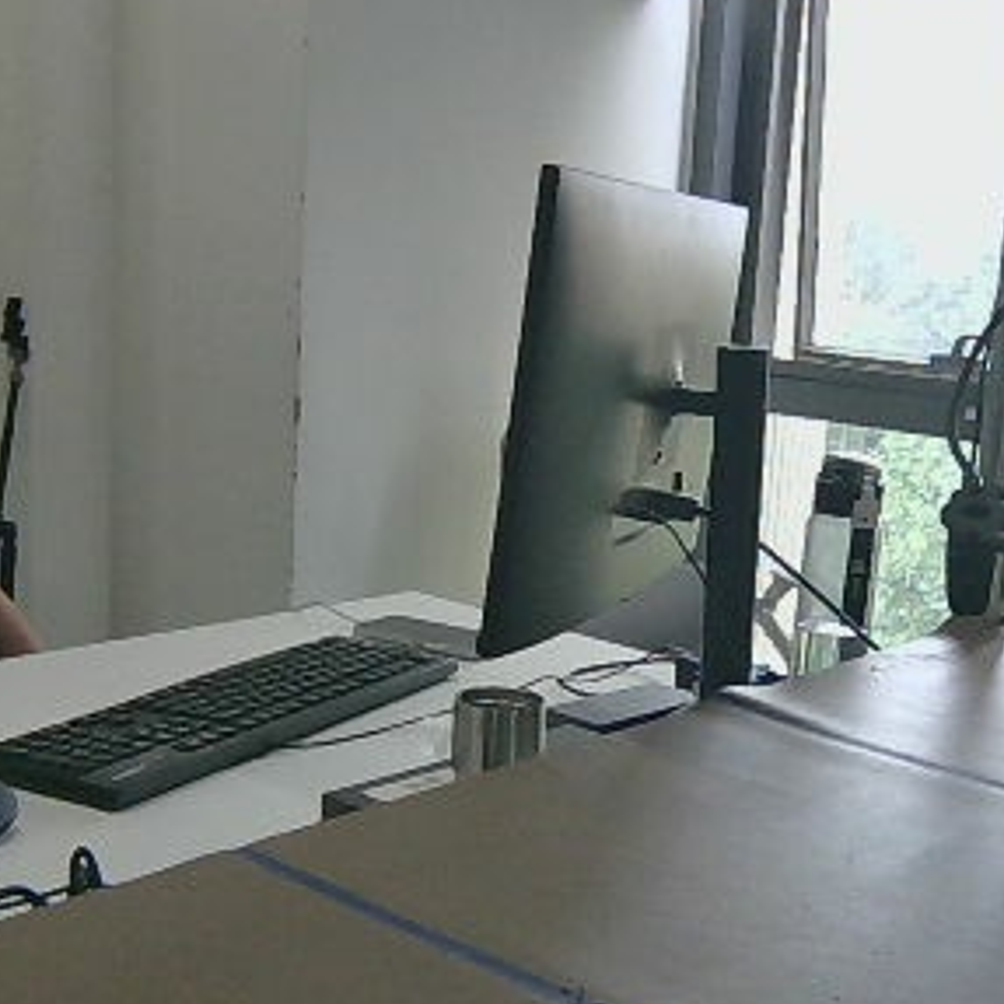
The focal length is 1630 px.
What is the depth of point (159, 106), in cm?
249.0
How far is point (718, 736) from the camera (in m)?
1.05
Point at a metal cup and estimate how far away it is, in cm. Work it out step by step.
Position in the image: (495, 722)
Opposite edges: (453, 731), (543, 731)
Size in pixels = 543 − 453 = 90 px
Physical size ≈ 5.6 cm
Distance from the camera = focal length × physical size ÷ size in pixels = 1630 × 5.6 ÷ 90 = 101.4 cm
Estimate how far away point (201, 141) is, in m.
2.46
